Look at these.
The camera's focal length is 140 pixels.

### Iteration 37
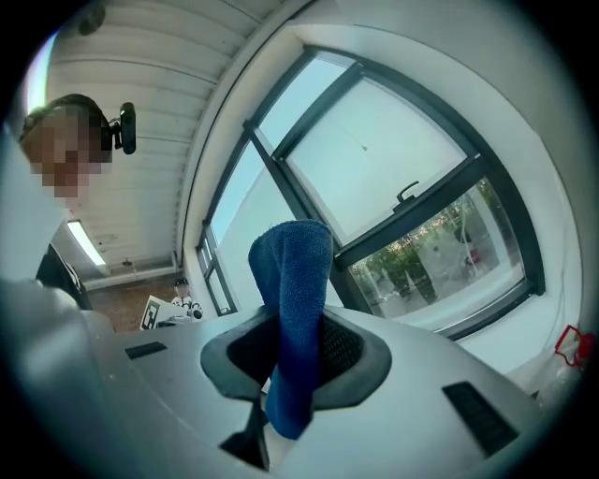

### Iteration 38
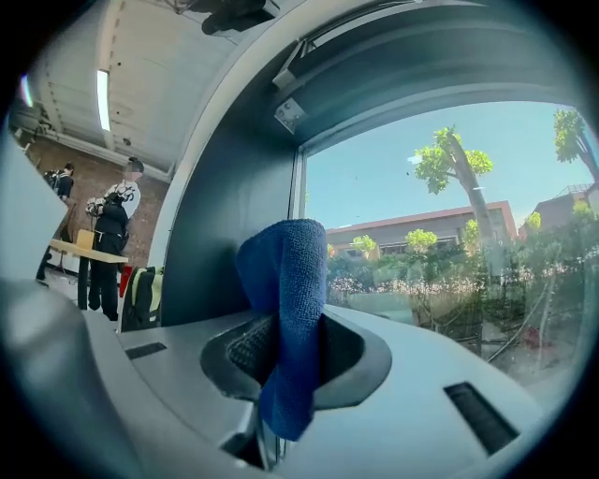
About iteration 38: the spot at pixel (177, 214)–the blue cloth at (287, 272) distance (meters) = 0.090
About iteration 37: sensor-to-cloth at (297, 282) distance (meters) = 0.087
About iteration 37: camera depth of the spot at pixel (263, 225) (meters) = 1.187
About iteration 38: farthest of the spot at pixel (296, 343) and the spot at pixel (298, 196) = spot at pixel (298, 196)
